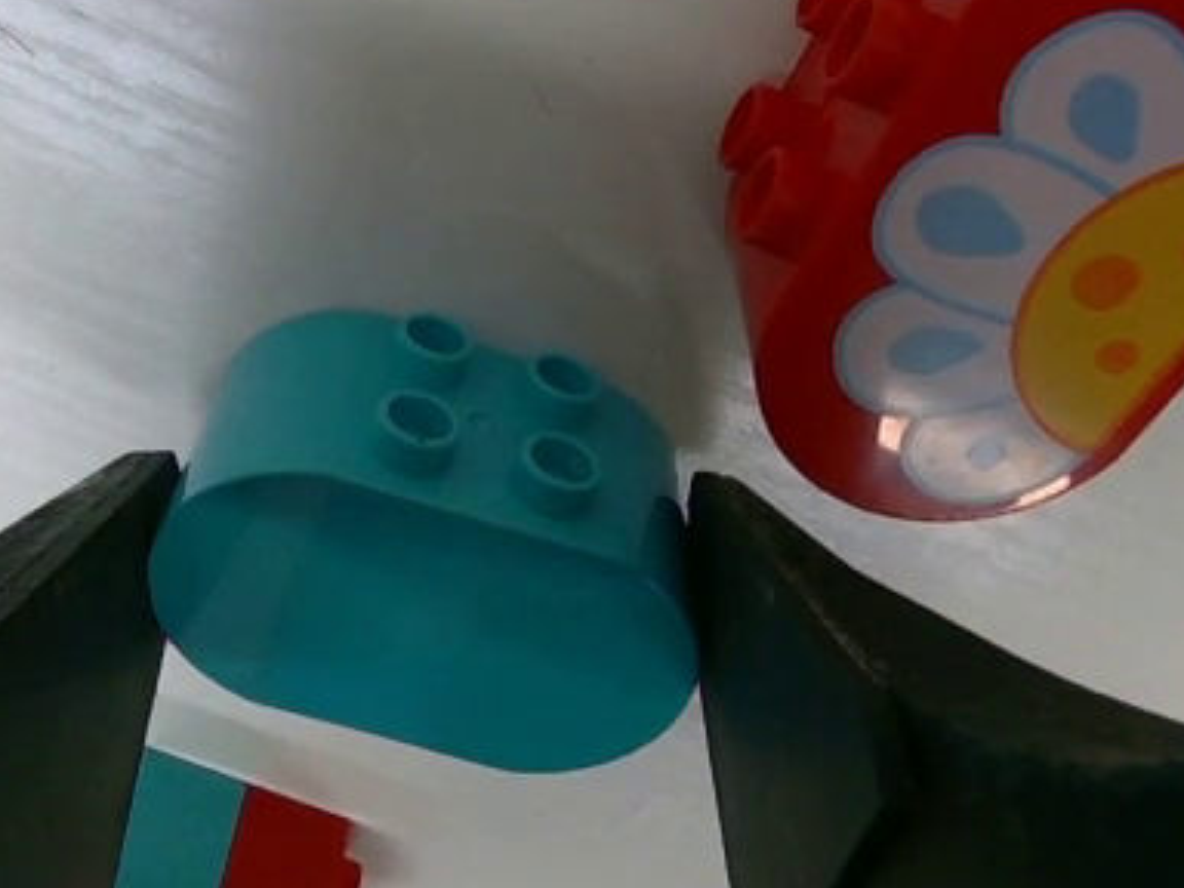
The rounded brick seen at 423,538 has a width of 5.5 centimeters.
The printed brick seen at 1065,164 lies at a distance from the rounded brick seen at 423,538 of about 7.0 centimeters.
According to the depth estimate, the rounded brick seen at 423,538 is 12.7 centimeters from the camera.
